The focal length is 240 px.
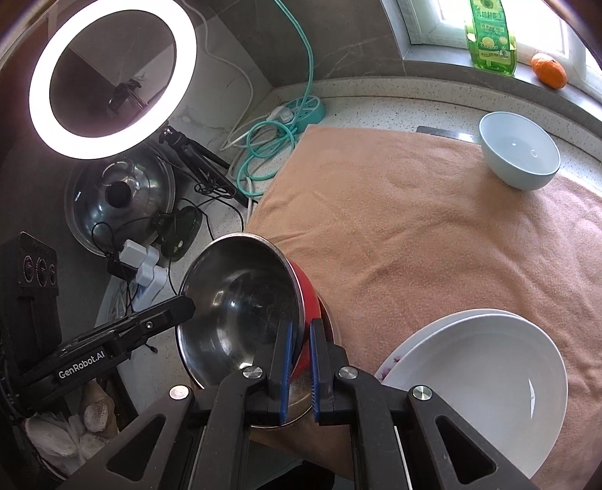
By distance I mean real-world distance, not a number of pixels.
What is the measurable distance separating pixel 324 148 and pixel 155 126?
272 mm

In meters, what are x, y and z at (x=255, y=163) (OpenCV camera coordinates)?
(-0.097, -0.175, 0.487)

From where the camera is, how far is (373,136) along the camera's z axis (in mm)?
328

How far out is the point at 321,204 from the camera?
31.0 cm

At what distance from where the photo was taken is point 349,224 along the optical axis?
0.904 feet

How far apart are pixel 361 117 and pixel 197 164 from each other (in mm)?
318

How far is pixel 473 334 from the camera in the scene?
0.13 meters

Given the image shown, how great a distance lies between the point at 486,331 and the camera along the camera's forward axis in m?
0.13

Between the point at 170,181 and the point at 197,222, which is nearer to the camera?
the point at 197,222

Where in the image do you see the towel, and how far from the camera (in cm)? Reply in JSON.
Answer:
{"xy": [434, 235], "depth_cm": 22.3}

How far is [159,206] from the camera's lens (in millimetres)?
531

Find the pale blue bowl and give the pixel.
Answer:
[518, 155]

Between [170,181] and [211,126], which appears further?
[170,181]

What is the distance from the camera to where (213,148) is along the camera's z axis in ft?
1.61

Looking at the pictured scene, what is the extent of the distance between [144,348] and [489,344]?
57.9 centimetres

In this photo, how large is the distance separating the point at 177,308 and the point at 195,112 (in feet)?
1.47

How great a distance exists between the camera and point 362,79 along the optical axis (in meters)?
0.40

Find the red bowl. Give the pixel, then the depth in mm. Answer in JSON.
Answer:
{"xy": [240, 308], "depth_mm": 173}

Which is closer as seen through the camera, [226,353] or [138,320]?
[138,320]

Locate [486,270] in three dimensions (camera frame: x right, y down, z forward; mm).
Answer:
(183, 20, 183)

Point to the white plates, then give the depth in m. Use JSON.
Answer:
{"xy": [481, 378], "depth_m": 0.134}
